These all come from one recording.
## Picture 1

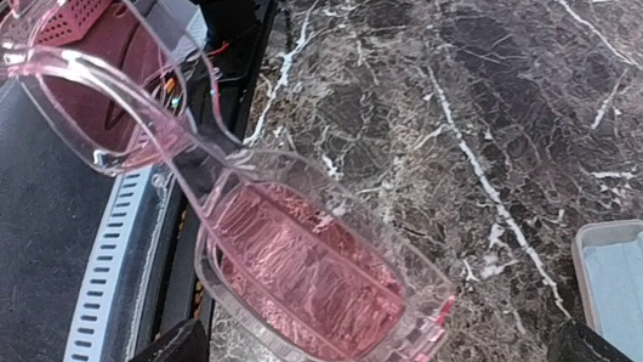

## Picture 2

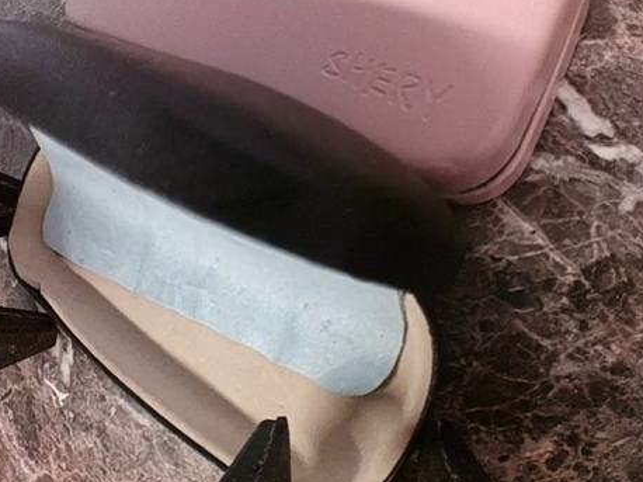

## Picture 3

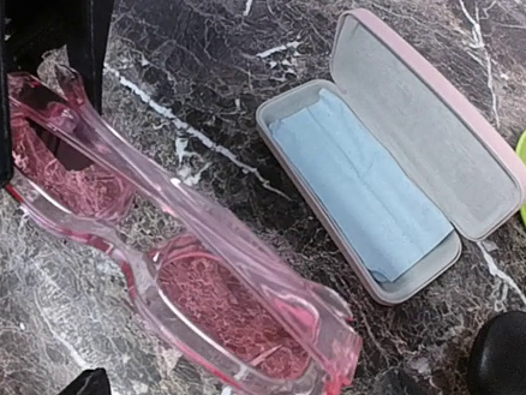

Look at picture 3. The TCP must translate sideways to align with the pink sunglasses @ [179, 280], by 1.7 centimetres to the left.
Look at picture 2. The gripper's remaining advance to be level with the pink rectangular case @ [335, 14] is 3.5 centimetres.
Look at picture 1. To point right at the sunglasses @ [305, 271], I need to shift 1.6 centimetres to the left and 2.3 centimetres up.
